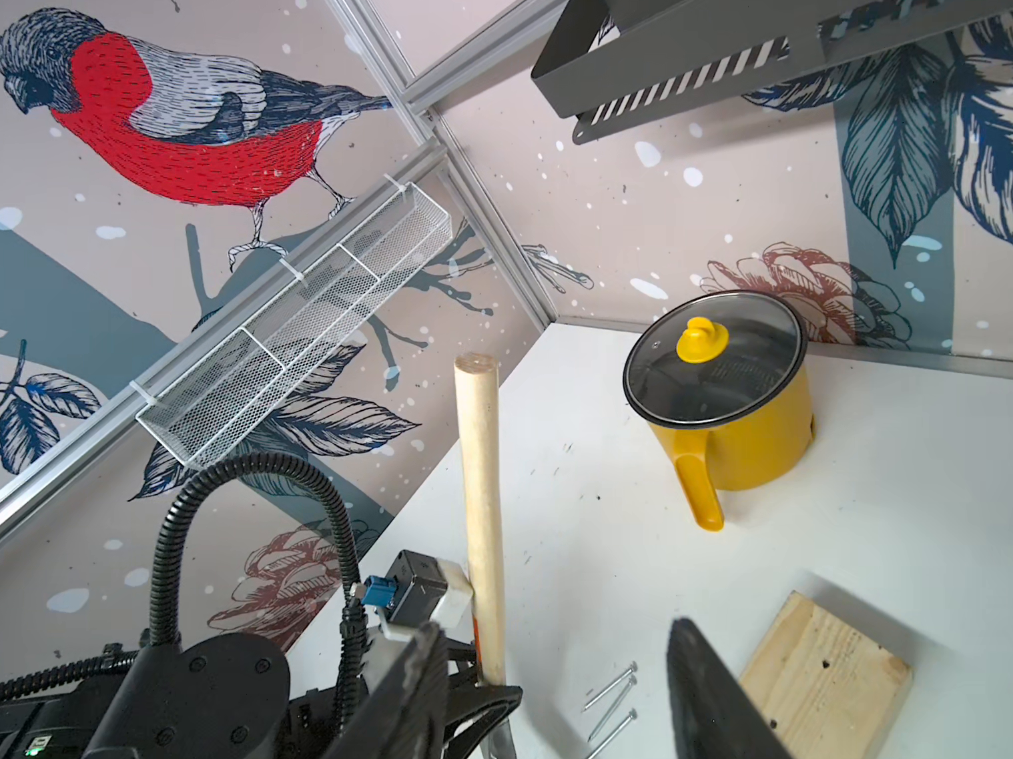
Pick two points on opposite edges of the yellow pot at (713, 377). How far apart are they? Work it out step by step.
Real span ≈ 19.0 cm
Edges: (683, 305), (779, 475)
Span in the image = √((779 - 683)² + (475 - 305)²) = 195 px
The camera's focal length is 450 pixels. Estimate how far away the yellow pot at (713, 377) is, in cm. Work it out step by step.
Depth = focal length · real span / span in the image = 450 · 19.0 / 195 = 43.8 cm
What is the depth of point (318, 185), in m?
0.65
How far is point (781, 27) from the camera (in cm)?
23.6
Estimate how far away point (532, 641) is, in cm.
47.4
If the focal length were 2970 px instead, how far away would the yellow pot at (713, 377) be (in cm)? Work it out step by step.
Depth = focal length · real span / span in the image = 2970 · 19.0 / 195 = 289.4 cm
